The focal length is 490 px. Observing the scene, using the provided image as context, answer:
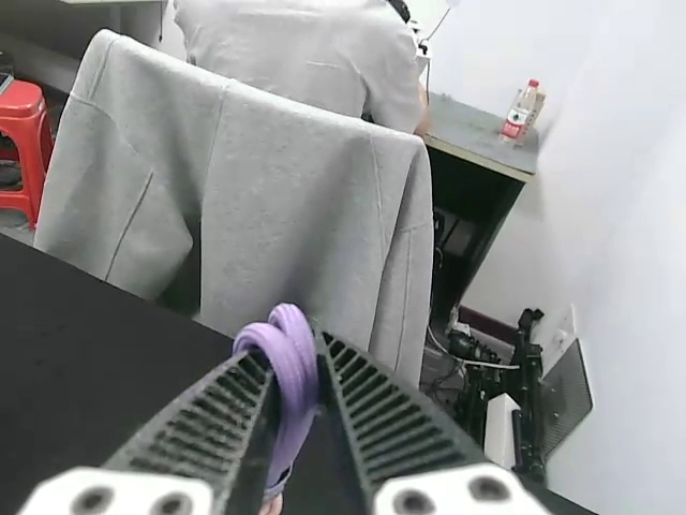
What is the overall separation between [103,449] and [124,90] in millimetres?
447

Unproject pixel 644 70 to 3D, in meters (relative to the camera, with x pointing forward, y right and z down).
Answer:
(1.353, 0.862, -0.511)

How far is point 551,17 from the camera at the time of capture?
1509mm

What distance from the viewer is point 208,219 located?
699mm

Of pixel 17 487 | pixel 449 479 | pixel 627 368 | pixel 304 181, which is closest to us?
pixel 449 479

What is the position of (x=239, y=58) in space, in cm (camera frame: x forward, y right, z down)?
(82.3, -16.4, -33.0)

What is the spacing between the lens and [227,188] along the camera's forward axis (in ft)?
2.204

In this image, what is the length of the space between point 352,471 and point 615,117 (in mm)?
1632

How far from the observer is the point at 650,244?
1.192 metres

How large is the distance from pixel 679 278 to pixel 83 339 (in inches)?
43.48

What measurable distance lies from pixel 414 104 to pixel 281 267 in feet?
1.363

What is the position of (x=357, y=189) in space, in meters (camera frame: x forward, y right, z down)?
(0.636, 0.028, -0.084)

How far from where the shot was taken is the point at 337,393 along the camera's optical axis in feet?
0.347

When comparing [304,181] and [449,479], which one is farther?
[304,181]

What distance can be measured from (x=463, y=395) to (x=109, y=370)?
1266 mm

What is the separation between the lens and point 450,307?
1.887 metres

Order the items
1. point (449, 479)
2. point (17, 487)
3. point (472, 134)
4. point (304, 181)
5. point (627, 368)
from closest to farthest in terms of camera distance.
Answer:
point (449, 479)
point (17, 487)
point (304, 181)
point (627, 368)
point (472, 134)

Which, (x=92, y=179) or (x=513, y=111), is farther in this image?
(x=513, y=111)

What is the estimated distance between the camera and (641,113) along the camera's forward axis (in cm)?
137.4

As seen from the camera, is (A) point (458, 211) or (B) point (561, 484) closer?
(B) point (561, 484)

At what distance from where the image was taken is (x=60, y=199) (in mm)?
734

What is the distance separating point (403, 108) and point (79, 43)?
182.7 cm

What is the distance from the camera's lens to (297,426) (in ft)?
0.389
